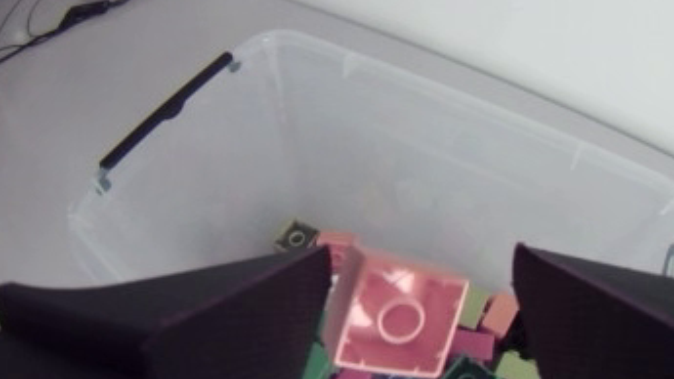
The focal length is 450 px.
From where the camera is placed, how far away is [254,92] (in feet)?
0.94

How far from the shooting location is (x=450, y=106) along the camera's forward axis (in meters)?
0.23

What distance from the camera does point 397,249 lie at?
359mm

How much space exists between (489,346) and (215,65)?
10.14 inches

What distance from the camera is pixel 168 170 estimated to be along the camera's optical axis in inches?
10.10

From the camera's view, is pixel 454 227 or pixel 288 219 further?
pixel 288 219

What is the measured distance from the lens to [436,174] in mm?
273

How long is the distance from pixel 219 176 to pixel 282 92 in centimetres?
7.1

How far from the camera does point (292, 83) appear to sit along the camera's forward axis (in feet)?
0.95

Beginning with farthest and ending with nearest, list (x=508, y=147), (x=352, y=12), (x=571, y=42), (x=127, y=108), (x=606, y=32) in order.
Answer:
(x=352, y=12)
(x=127, y=108)
(x=571, y=42)
(x=606, y=32)
(x=508, y=147)

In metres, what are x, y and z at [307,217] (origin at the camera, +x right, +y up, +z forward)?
(-0.026, -0.025, 0.389)

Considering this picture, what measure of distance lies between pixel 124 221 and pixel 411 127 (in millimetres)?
179

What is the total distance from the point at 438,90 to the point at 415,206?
9.8 centimetres

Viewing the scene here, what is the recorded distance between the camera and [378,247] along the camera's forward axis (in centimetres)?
37.1

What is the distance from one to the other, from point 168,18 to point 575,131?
623 millimetres

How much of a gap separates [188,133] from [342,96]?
0.10m

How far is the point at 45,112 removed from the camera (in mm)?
546

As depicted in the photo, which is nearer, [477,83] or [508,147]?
[508,147]

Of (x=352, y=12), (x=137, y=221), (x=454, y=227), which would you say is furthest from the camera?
(x=352, y=12)

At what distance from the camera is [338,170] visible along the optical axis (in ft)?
1.07

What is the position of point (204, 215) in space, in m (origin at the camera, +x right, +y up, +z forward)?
(-0.092, -0.019, 0.298)

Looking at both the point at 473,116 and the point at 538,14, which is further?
the point at 538,14

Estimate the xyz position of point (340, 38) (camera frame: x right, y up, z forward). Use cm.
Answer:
(0.1, 20.1, 57.0)
